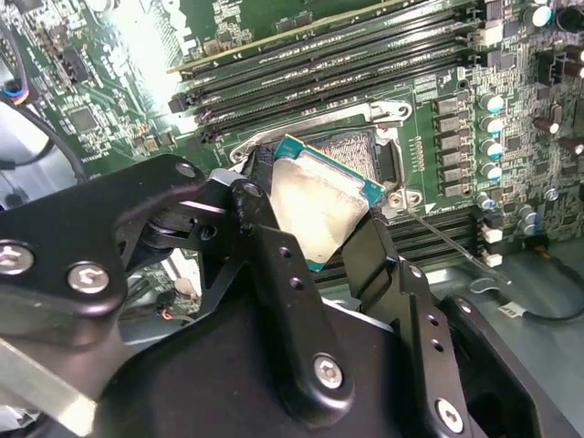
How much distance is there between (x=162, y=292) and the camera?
0.866 feet

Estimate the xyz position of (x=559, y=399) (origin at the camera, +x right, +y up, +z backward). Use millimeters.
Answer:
(128, -87, -170)

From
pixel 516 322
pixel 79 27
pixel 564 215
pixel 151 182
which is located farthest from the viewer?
pixel 564 215

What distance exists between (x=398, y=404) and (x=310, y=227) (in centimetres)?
8.5

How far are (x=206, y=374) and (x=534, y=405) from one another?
76mm

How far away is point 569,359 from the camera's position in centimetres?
18.3

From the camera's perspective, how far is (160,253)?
98 millimetres

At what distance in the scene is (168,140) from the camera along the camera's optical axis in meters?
0.202

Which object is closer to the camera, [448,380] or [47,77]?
[448,380]

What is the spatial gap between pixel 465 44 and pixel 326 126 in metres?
0.076

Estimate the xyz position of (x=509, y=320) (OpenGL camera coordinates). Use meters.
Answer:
(0.129, -0.061, -0.211)

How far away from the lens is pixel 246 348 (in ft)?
0.219

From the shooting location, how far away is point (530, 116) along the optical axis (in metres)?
0.195

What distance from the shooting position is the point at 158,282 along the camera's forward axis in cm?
26.0

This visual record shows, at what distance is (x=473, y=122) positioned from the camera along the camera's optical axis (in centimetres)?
19.7

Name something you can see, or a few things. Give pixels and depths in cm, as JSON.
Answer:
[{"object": "cpu", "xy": [315, 205], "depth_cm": 14.3}]

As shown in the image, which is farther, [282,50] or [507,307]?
[507,307]

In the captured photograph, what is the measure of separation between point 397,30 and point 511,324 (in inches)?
6.85
